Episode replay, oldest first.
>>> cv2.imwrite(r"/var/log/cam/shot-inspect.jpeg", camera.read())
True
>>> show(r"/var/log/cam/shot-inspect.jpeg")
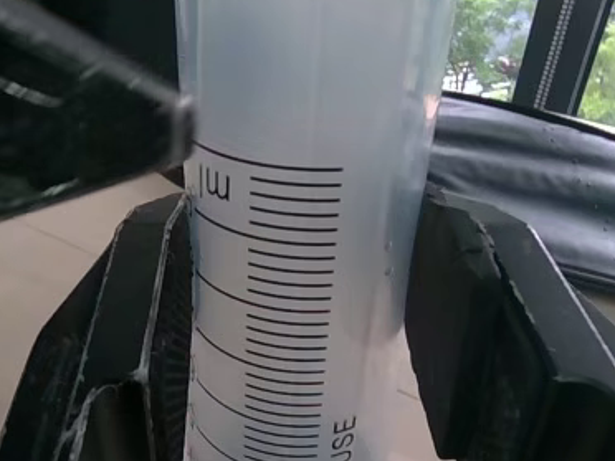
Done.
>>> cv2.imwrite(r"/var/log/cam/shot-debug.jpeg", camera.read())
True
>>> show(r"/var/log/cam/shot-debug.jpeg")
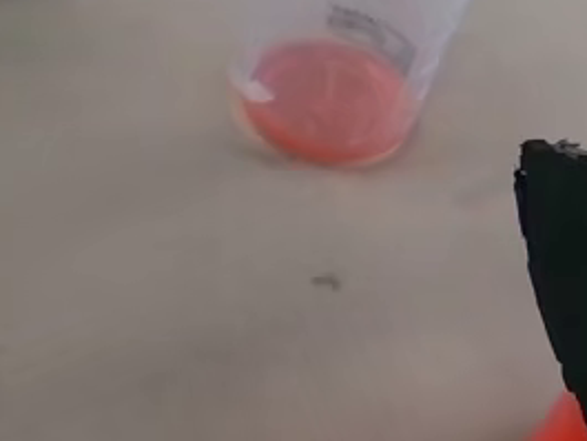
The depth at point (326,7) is 27.8 cm.
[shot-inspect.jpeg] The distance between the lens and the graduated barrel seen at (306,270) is 8.6 cm.
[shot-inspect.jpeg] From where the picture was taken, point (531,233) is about 8.2 cm away.
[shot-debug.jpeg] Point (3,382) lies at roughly 22.7 cm from the camera.
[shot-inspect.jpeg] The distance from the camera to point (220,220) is 8.6 cm.
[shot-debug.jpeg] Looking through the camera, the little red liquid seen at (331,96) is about 29.4 cm away.
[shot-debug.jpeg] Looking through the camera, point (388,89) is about 29.1 cm away.
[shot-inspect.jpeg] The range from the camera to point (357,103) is 7.8 cm.
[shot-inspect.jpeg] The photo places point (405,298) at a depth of 9.7 cm.
